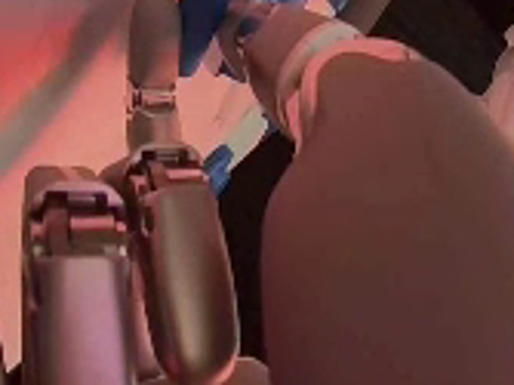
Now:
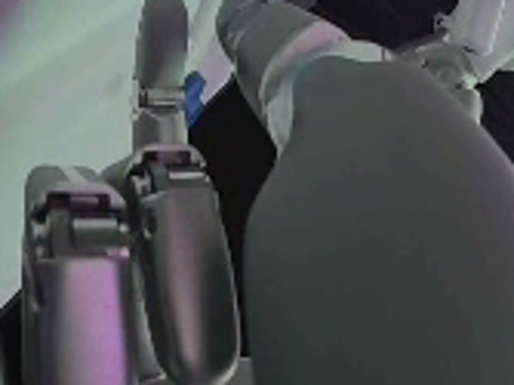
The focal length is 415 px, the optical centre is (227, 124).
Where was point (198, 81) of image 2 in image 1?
[226, 155]
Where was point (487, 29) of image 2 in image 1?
out of view
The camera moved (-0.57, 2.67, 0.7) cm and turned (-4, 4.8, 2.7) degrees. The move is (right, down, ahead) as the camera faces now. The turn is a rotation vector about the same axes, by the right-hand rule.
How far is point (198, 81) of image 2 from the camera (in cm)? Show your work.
Match in image 1: (226, 155)
Lens distortion: too large to triangulate
Depth by eye ≈ 35.8 cm
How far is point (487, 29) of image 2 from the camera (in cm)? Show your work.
Match in image 1: out of view, so can't triangulate
Depth by eye ≈ 28.2 cm
